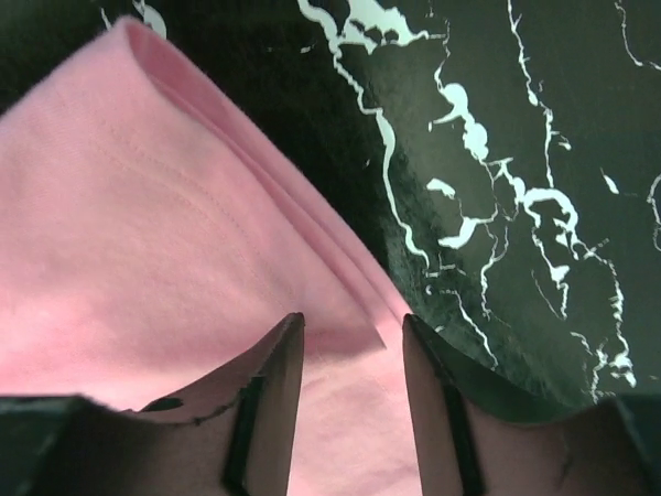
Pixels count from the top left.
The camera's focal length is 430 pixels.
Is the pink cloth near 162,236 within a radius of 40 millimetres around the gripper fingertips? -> no
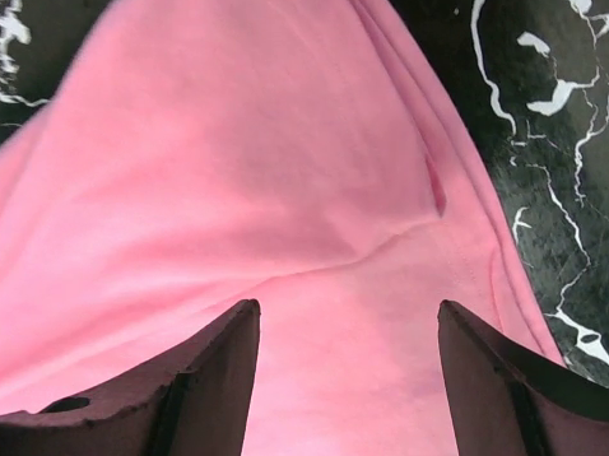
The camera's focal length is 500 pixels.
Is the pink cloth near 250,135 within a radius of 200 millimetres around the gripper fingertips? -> yes
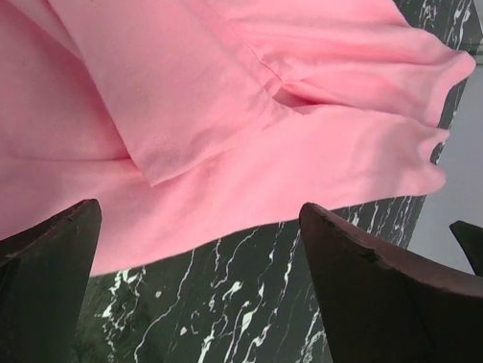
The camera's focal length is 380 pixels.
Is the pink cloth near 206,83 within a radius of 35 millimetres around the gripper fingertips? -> no
